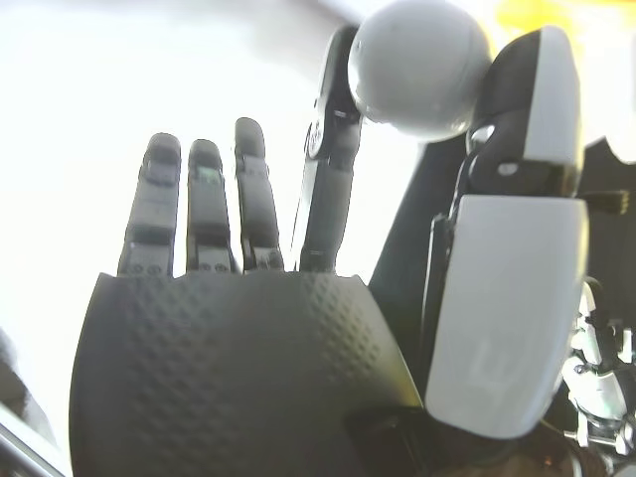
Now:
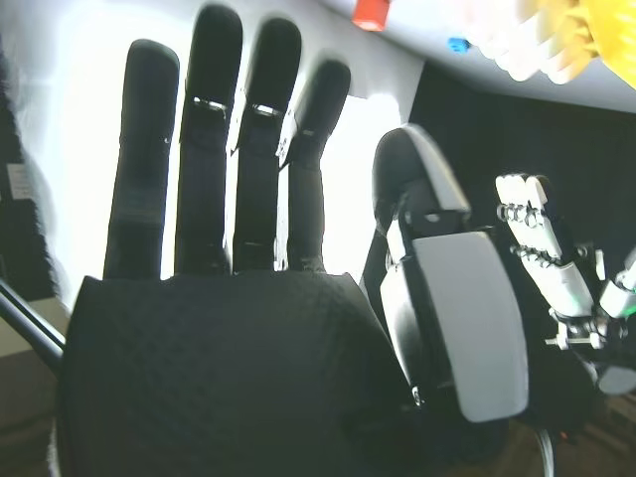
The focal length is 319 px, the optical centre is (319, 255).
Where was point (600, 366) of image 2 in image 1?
[619, 462]
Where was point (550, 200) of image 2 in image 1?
[598, 306]
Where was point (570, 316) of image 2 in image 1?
[597, 416]
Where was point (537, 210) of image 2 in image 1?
[581, 316]
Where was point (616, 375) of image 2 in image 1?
[634, 472]
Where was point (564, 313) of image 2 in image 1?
[590, 413]
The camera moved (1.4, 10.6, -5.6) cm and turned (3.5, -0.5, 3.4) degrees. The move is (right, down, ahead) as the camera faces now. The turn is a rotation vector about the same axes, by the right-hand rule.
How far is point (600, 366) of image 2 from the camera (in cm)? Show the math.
In image 1: (619, 462)
Lens distortion: too large to triangulate
Estimated depth: about 38.7 cm
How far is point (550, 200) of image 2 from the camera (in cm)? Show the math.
In image 1: (598, 306)
Lens distortion: too large to triangulate
Estimated depth: about 32.2 cm
